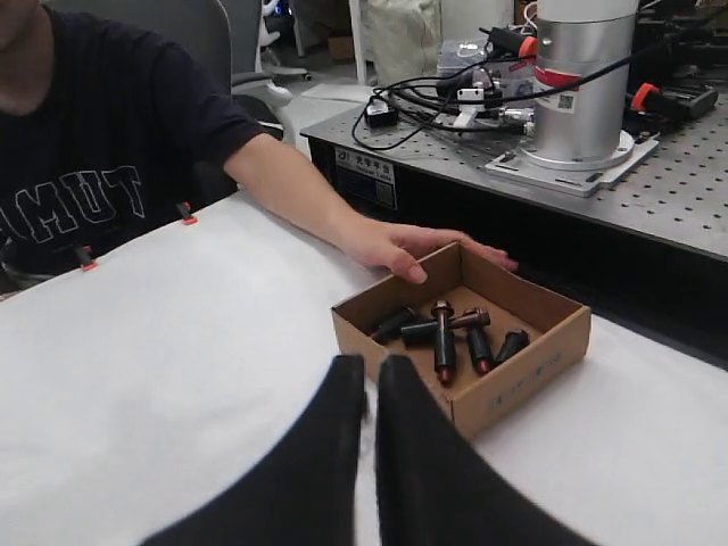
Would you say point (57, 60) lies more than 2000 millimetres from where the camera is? No
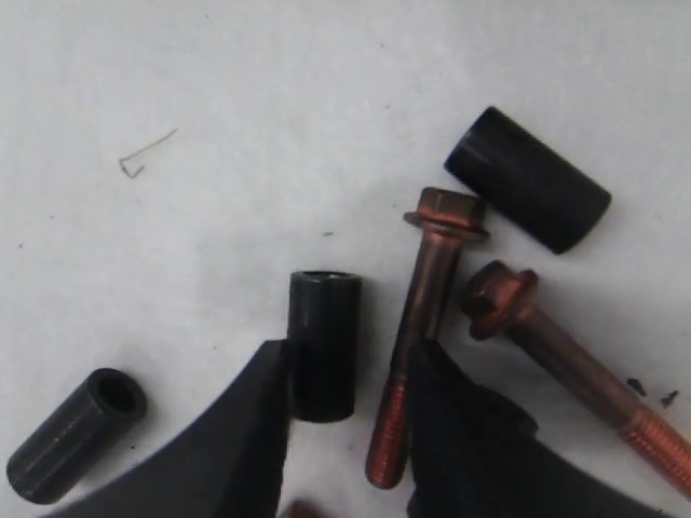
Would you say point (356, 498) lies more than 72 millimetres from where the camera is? Yes
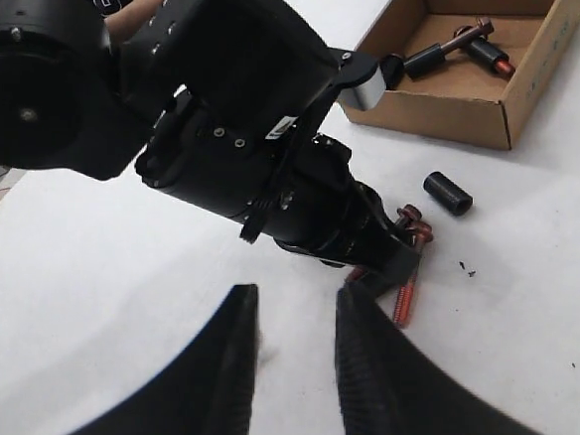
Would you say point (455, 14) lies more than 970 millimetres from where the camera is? No
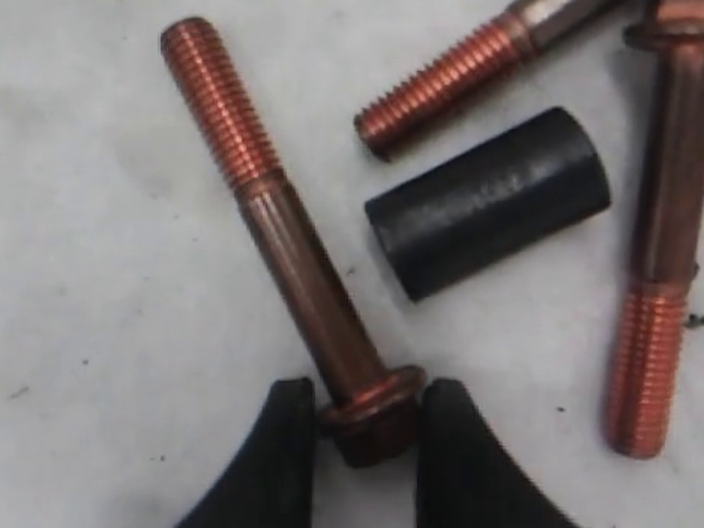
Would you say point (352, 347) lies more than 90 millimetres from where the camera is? Yes
